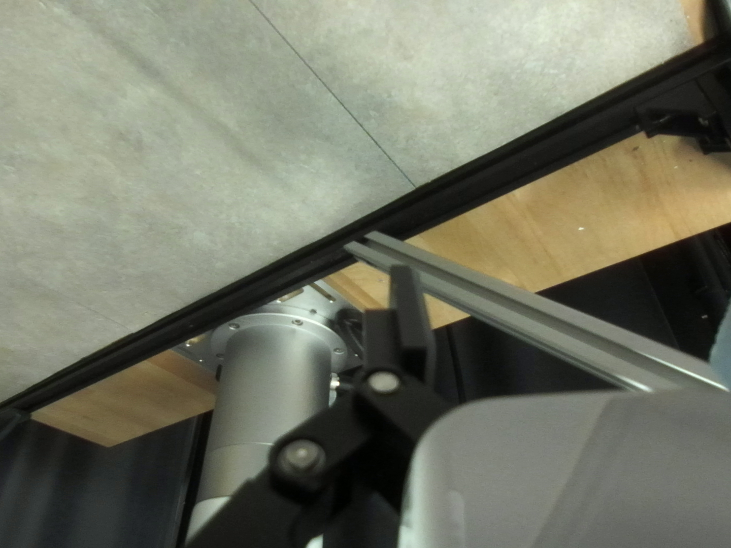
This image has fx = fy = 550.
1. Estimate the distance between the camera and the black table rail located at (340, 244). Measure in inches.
approx. 14.3 in
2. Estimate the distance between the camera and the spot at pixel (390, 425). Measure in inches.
approx. 3.3 in
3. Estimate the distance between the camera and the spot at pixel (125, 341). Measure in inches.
approx. 18.9 in
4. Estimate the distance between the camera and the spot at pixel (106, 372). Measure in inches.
approx. 19.6 in
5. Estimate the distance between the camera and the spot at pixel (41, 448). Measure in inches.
approx. 28.2 in
